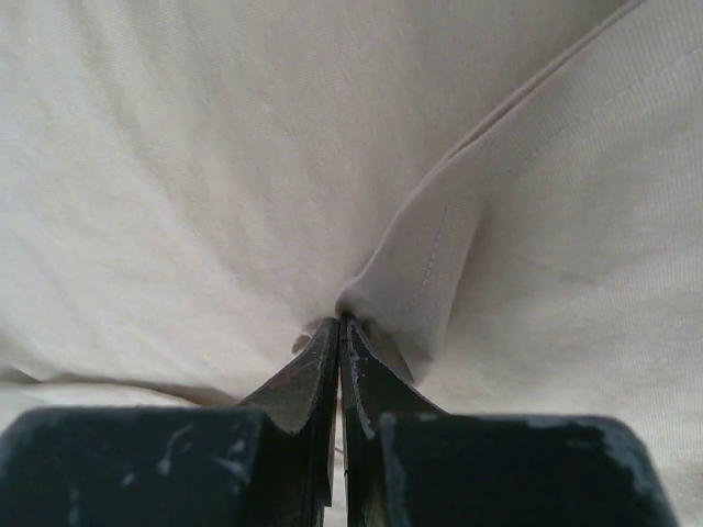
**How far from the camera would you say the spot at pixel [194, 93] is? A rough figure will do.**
That's 13 centimeters.

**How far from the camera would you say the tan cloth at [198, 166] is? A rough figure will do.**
That's 14 centimeters.

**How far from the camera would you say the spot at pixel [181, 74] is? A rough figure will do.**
That's 12 centimeters.

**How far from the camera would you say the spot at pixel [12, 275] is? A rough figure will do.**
That's 24 centimeters.

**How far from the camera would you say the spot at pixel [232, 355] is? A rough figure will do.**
That's 19 centimeters.

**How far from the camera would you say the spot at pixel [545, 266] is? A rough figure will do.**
That's 11 centimeters.

